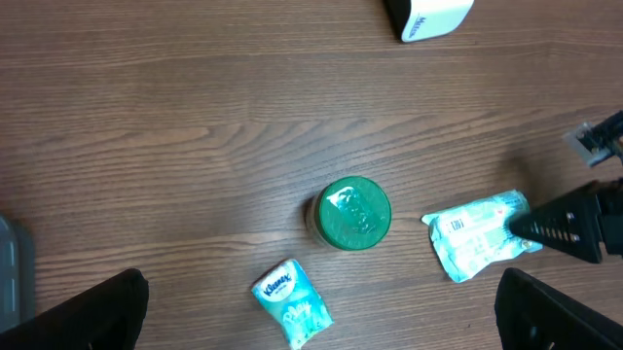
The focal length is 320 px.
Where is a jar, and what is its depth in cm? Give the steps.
Position in the image: (348, 212)
Endpoints: (336, 248), (365, 178)
Apparent size = √((365 − 336)² + (248 − 178)²) = 76 px
Physical size ≈ 6.6 cm
Depth = focal length × physical size / apparent size = 320 × 6.6 / 76 = 27.8 cm
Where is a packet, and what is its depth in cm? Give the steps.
Position in the image: (286, 295)
Endpoints: (273, 317), (315, 289)
Apparent size = √((315 − 273)² + (317 − 289)²) = 50 px
Physical size ≈ 4.7 cm
Depth = focal length × physical size / apparent size = 320 × 4.7 / 50 = 30.1 cm
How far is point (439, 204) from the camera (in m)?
0.379
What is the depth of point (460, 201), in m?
0.384
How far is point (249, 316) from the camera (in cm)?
32.3
